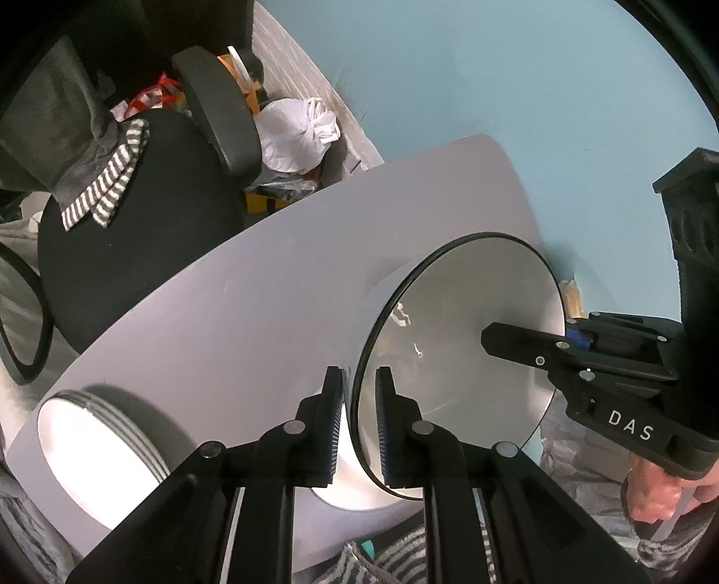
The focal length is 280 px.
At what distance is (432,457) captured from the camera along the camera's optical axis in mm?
62

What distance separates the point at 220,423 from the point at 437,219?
280 millimetres

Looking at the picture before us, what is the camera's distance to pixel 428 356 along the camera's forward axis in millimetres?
140

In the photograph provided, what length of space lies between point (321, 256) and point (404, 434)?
0.17 metres

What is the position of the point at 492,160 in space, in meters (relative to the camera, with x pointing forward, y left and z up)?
(0.276, -0.169, 0.175)

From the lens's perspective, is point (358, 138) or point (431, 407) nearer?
point (431, 407)

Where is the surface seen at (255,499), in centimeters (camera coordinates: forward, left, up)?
(4.8, 2.3, -4.6)

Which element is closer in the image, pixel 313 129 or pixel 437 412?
pixel 437 412

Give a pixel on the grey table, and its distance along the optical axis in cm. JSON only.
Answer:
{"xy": [252, 288], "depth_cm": 20.9}

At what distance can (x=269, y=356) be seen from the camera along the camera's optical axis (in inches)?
8.51

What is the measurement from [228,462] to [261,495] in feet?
0.07

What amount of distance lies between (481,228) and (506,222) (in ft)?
0.15

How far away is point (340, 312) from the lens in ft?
0.76

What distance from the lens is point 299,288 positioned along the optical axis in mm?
221

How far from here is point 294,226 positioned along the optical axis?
21.6 centimetres

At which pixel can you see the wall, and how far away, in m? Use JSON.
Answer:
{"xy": [494, 90], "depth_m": 0.218}

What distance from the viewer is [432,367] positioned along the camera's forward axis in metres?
0.14

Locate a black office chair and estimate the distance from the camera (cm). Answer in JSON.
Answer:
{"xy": [148, 198], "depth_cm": 33.9}

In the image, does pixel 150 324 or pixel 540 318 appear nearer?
pixel 540 318

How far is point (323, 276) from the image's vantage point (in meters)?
0.23
